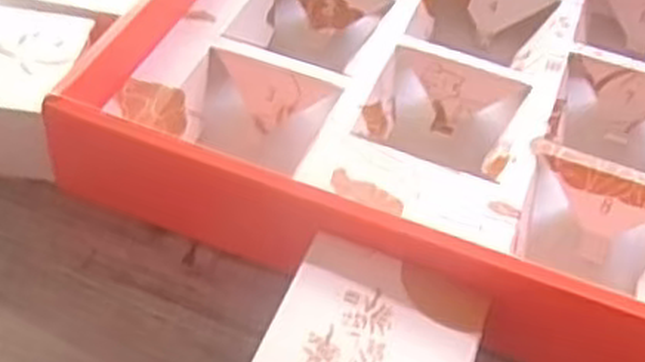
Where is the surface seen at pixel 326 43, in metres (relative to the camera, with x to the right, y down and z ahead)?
(0.002, -0.094, 0.586)

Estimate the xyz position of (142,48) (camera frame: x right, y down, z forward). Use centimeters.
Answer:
(-10.5, -7.8, 50.5)

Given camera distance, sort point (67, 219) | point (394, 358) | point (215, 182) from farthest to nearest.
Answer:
point (67, 219) → point (215, 182) → point (394, 358)

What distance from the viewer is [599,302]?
1.307ft

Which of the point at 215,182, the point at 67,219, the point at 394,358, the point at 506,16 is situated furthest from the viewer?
the point at 506,16

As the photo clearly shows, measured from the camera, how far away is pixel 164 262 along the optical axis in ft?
1.523

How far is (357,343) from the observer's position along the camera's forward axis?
0.377m

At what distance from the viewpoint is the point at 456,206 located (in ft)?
1.478

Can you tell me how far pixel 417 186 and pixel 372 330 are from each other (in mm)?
101

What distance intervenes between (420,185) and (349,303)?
9.5cm

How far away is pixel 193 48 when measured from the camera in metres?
0.518

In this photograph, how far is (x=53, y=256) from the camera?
45.6 centimetres

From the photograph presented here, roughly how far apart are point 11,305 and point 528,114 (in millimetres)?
302

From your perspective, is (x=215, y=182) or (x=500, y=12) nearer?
(x=215, y=182)

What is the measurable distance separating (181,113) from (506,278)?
20.5 centimetres

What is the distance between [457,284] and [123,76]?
8.78 inches

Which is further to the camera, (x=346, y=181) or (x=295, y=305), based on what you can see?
(x=346, y=181)

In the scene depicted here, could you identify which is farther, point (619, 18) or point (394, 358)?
point (619, 18)

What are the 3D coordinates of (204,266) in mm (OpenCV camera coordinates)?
(-62, 45, 463)

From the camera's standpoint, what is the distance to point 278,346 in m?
0.373

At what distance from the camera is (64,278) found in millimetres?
448

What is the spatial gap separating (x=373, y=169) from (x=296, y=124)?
0.243 ft

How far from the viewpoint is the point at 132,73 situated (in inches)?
19.58
